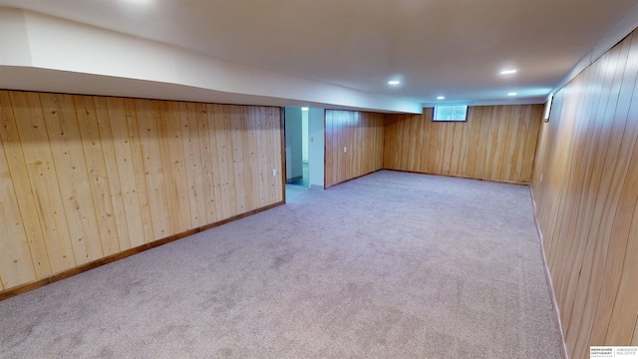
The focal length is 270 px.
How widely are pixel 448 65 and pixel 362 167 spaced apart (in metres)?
5.07

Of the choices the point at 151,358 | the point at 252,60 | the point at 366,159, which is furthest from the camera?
the point at 366,159

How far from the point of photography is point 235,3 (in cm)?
134

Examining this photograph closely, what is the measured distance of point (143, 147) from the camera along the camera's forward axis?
3.18 meters

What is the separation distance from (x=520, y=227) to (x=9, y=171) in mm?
6004

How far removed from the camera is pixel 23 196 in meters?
2.40

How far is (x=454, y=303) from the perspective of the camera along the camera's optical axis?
2299 millimetres

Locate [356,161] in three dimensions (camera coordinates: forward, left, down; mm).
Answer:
(7375, -1040, -513)

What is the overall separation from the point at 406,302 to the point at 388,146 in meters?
6.95

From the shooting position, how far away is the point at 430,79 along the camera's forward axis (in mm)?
3510

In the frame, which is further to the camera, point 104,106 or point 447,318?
point 104,106

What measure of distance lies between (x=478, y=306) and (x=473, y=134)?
6317 mm

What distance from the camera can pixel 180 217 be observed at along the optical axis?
12.0ft

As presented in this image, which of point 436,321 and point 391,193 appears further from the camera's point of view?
point 391,193

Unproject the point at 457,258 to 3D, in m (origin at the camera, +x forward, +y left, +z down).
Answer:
(3.07, -1.60, 0.92)

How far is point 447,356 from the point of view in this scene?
1.77 m

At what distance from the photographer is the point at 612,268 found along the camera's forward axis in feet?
4.14

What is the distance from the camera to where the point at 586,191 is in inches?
70.6

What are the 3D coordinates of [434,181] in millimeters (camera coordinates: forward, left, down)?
(7109, -3087, 67)

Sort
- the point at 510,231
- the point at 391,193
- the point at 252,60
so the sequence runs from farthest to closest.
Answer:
the point at 391,193
the point at 510,231
the point at 252,60

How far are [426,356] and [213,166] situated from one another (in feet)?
11.3

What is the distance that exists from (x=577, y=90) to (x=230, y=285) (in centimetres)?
388

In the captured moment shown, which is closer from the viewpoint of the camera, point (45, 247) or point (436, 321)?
point (436, 321)
